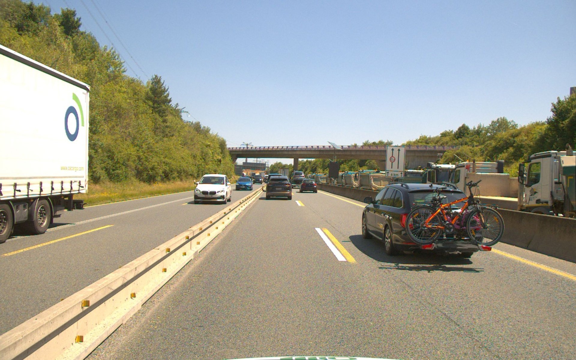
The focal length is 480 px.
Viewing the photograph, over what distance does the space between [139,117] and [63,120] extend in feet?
129

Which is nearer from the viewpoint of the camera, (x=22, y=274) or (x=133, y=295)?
(x=133, y=295)

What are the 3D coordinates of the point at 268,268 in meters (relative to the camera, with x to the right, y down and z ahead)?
(-0.42, 1.47, 8.19)

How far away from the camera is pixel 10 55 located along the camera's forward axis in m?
10.4

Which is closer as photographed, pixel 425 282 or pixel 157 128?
pixel 425 282

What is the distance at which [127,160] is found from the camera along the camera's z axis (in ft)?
135

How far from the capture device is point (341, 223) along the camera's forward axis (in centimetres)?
1674

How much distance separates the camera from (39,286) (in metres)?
6.56

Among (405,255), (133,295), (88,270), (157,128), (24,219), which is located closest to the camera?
(133,295)

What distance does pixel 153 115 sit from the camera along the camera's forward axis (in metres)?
57.6

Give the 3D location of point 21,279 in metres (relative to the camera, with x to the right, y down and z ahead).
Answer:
(-3.89, 1.40, 6.94)

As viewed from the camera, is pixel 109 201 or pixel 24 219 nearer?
pixel 24 219

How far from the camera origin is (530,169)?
56.5ft

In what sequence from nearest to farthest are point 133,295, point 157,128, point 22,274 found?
point 133,295 → point 22,274 → point 157,128

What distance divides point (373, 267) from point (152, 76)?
63.0 meters

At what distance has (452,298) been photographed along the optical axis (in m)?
6.34

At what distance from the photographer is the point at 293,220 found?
1712 centimetres

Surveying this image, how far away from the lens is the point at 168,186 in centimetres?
4884

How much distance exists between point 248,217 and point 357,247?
841cm

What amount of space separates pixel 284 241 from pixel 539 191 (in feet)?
32.3

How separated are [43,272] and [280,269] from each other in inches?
147

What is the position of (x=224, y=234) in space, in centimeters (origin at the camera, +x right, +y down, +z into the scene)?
(-178, 145, 1274)

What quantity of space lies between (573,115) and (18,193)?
209ft
